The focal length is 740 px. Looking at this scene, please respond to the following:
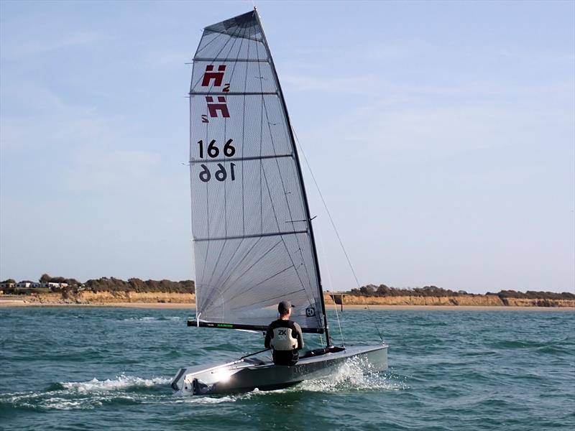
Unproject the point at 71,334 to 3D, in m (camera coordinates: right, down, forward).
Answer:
(-8.55, 4.71, 29.28)

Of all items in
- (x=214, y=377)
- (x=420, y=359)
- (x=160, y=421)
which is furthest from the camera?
(x=420, y=359)

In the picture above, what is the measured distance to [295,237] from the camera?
15305 mm

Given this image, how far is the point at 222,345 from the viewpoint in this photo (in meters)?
24.5

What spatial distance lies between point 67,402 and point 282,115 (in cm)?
692

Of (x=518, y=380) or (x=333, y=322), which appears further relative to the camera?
(x=333, y=322)

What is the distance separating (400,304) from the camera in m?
76.4

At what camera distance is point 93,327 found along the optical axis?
34156mm

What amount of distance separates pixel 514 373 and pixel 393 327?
1908 cm

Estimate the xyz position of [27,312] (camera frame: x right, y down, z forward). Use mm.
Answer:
(-17949, 6678, 51094)

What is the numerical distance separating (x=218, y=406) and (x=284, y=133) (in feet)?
18.9

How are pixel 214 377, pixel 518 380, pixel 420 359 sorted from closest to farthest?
pixel 214 377, pixel 518 380, pixel 420 359

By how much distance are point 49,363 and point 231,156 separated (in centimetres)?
780

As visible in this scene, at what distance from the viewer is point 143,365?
740 inches

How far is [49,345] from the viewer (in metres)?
23.8

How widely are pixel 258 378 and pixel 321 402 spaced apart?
134cm

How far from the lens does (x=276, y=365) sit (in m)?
13.8

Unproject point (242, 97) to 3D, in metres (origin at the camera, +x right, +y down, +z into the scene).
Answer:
(-0.93, -2.44, 15.27)

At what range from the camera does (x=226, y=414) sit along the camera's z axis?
1190 centimetres

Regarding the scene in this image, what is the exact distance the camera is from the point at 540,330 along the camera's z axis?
124 ft

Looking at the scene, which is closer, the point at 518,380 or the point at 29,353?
the point at 518,380

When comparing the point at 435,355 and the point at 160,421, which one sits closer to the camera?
the point at 160,421

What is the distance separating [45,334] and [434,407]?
19.5 metres
